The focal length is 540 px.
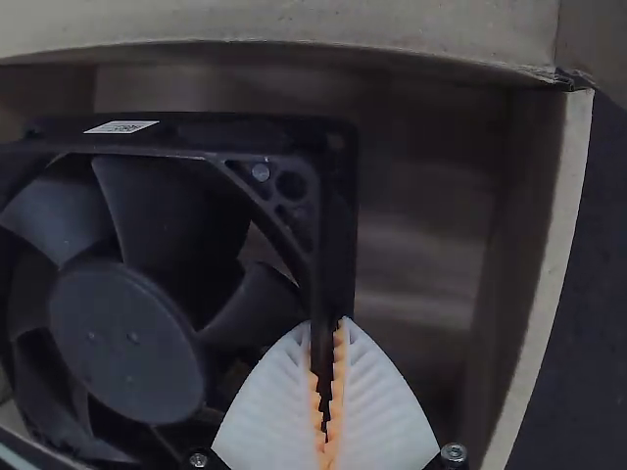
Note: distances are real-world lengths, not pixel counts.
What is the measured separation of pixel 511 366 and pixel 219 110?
14.1 cm

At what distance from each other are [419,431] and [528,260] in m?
0.043

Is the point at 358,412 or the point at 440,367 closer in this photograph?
the point at 358,412

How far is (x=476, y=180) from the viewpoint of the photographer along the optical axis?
6.99 inches

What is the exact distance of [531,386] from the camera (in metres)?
0.101

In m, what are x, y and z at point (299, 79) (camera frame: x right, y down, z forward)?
(-0.008, -0.059, 0.184)

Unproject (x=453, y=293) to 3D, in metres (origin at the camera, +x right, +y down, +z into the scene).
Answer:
(0.047, 0.017, 0.189)

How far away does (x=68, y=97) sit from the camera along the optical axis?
0.599ft

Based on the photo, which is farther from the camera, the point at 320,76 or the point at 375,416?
the point at 320,76

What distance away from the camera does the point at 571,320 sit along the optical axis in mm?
183

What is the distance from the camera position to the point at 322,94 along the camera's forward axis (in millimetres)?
183

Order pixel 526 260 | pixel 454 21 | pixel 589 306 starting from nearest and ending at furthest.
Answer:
1. pixel 454 21
2. pixel 526 260
3. pixel 589 306

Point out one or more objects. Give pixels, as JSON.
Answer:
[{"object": "black square plastic cooling fan", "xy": [127, 323]}]

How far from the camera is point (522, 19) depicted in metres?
0.077

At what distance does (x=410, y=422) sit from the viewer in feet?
0.354

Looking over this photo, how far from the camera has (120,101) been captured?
202mm

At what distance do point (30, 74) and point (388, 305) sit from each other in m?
0.158

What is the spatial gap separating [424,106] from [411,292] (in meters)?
0.067
